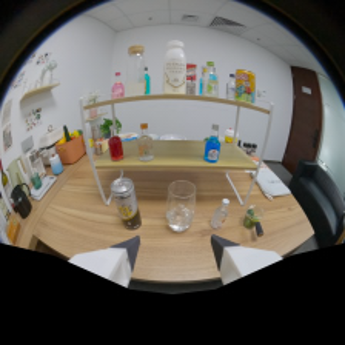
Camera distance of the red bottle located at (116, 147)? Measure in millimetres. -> 330 millimetres
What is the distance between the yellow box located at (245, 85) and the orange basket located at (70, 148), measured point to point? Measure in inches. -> 34.0 inches
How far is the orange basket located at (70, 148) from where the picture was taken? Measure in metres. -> 0.608 metres
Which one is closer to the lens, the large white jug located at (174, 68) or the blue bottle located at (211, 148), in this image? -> the large white jug
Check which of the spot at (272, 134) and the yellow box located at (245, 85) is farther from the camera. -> the spot at (272, 134)
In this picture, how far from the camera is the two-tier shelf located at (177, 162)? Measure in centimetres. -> 34.8 centimetres
